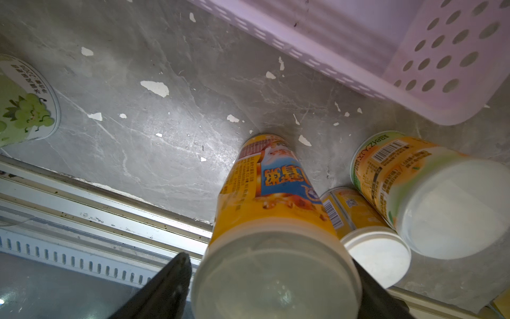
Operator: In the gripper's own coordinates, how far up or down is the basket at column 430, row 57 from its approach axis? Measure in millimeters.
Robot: You'd move 92 mm up.
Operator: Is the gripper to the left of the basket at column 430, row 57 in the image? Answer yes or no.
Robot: Yes.
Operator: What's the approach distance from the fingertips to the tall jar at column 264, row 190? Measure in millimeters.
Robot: The tall jar at column 264, row 190 is 11 mm ahead.
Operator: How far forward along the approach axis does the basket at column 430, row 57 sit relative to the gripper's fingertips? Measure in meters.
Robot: 0.095 m along the approach axis.
